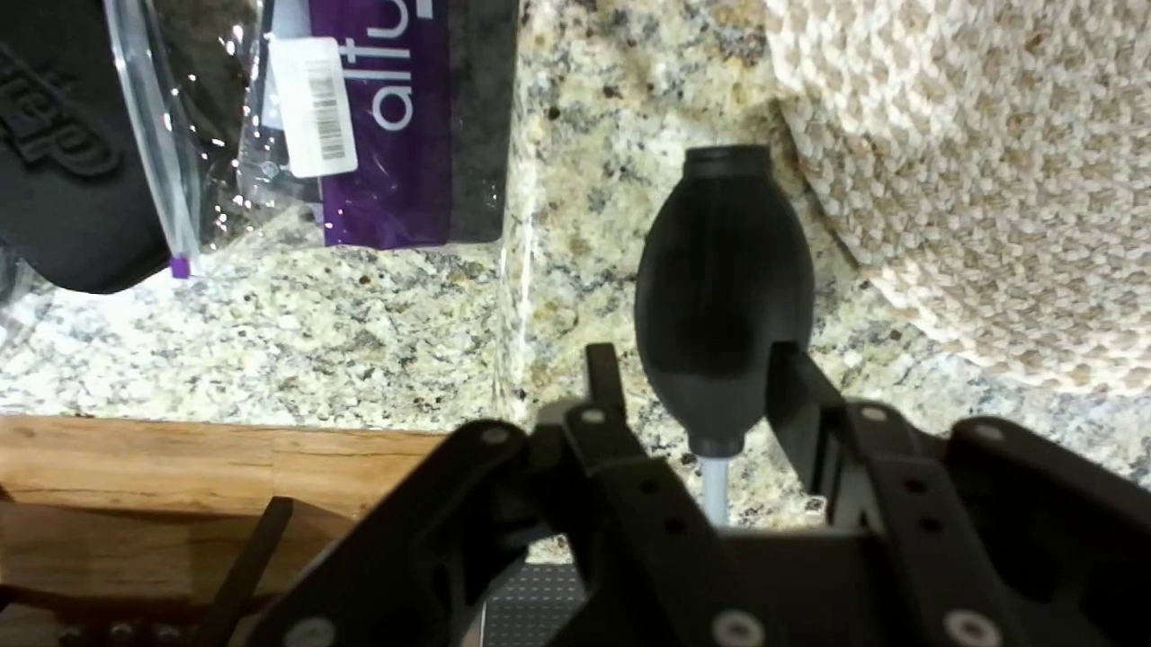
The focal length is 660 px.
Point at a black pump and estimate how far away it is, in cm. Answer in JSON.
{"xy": [725, 278], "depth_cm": 17.9}
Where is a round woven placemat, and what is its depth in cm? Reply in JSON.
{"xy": [980, 181], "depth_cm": 24.6}
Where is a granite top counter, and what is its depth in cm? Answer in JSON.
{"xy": [567, 296], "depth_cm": 24.6}
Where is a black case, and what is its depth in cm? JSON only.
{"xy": [72, 171], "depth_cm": 26.5}
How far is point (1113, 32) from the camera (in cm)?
23.3
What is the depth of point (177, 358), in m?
0.35
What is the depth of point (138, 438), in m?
1.28
